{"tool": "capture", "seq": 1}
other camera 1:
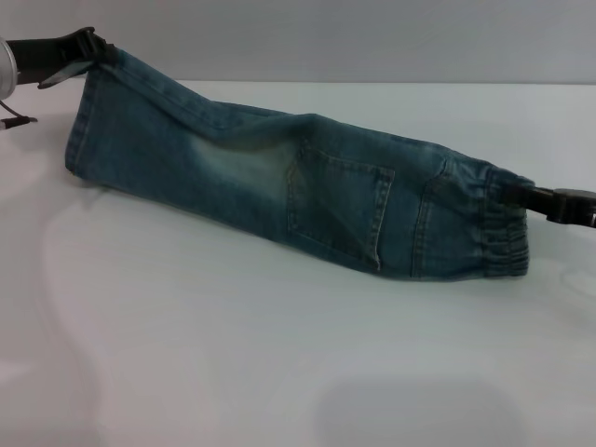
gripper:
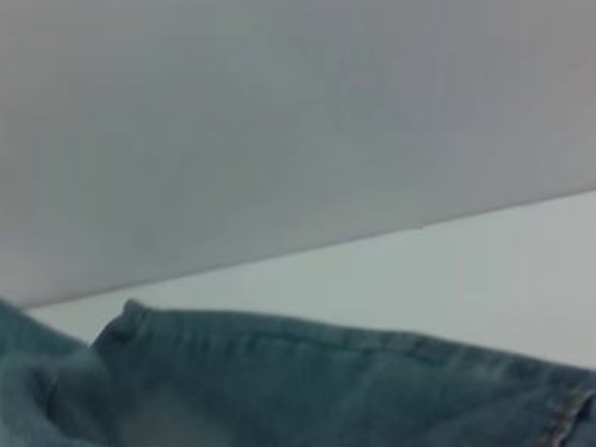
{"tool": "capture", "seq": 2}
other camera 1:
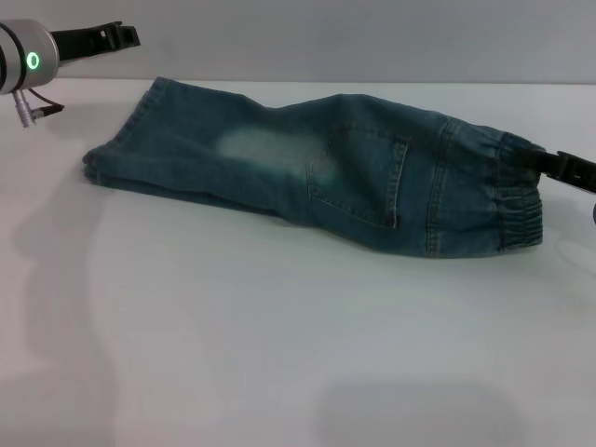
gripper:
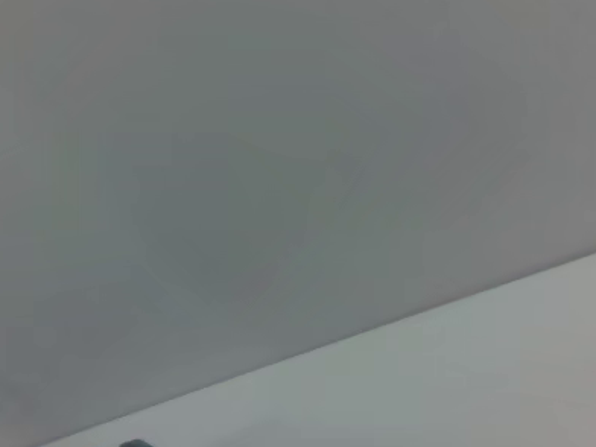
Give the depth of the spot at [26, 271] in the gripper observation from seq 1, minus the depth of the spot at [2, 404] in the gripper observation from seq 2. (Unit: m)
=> 0.150 metres
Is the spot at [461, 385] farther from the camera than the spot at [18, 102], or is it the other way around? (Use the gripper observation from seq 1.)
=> the spot at [18, 102]
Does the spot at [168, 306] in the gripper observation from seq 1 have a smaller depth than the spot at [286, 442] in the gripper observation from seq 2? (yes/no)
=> no
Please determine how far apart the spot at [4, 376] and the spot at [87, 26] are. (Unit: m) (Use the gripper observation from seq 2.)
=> 0.280 metres
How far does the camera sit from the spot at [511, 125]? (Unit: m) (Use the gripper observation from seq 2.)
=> 0.353 metres
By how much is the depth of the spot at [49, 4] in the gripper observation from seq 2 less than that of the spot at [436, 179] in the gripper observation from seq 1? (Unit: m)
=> 0.121 metres
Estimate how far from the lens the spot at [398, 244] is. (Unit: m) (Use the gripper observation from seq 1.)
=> 0.505 metres
